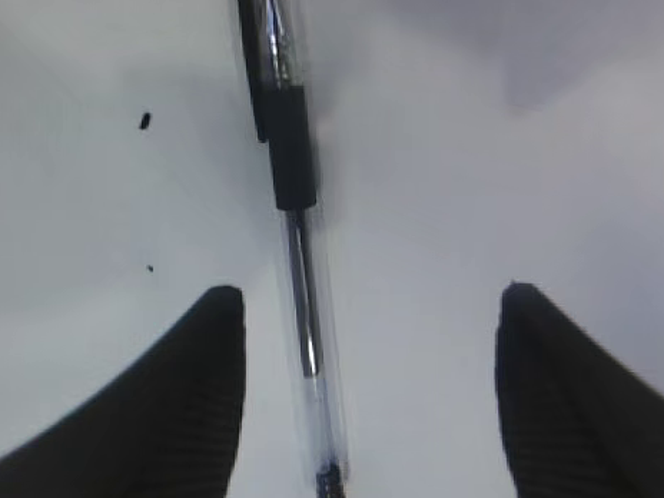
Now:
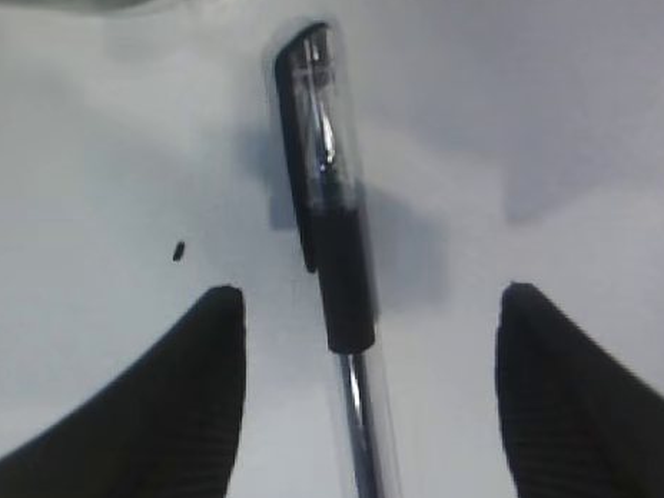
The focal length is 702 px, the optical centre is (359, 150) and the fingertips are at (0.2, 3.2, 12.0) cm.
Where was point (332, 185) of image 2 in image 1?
[282, 62]
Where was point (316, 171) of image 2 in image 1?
[268, 48]
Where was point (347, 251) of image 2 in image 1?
[293, 122]
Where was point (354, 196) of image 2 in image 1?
[301, 74]
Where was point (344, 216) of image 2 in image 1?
[291, 91]
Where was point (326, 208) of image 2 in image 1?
[276, 83]
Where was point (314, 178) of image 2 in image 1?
[266, 54]
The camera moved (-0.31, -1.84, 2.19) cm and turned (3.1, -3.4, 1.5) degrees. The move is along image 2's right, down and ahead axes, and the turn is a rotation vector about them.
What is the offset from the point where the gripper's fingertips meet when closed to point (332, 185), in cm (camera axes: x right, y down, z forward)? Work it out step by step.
Match in image 1: (282, 62)
Lens distortion: small
Without the rotation = (282, 62) rotated by (-3.1, 3.4, -1.5) degrees = (322, 102)
Parallax in y = 102 − 185 = -83 px
Pixels from centre = 102 − 150 = -48 px
Depth = (focal length × move down − pixels from centre × move ahead) ÷ parallax = (702 × (-1.84) − (-48) × 2.19) ÷ (-83) = (-1291.68 − (-105.12)) ÷ (-83) = -1186.56 ÷ (-83) = 14.3 cm
Right of the camera = (x − centre x) × depth ÷ focal length = (332 − 359) × 14.3 ÷ 702 = -0.6 cm
Down from the camera = (y − centre y) × depth ÷ focal length = (185 − 150) × 14.3 ÷ 702 = 0.7 cm
From the fingertips = (right, down, depth) − fingertips = (-0.6, 0.7, 14.3) − (0.2, 3.2, 12.0) = (-0.8, -2.5, 2.3) cm
Between the fingers? no
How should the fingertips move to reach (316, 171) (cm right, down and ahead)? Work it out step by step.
Match in image 1: (268, 48)
Lens distortion: small
Without the rotation = (268, 48) rotated by (-3.1, 3.4, -1.5) degrees = (308, 89)
Parallax in y = 89 − 171 = -82 px
Pixels from centre = 89 − 150 = -61 px
Depth = (focal length × move down − pixels from centre × move ahead) ÷ parallax = (702 × (-1.84) − (-61) × 2.19) ÷ (-82) = (-1291.68 − (-133.59)) ÷ (-82) = -1158.09 ÷ (-82) = 14.1 cm
Right of the camera = (x − centre x) × depth ÷ focal length = (316 − 359) × 14.1 ÷ 702 = -0.9 cm
Down from the camera = (y − centre y) × depth ÷ focal length = (171 − 150) × 14.1 ÷ 702 = 0.4 cm
From the fingertips = (right, down, depth) − fingertips = (-0.9, 0.4, 14.1) − (0.2, 3.2, 12.0) = (-1.1, -2.8, 2.1) cm
Between the fingers? no
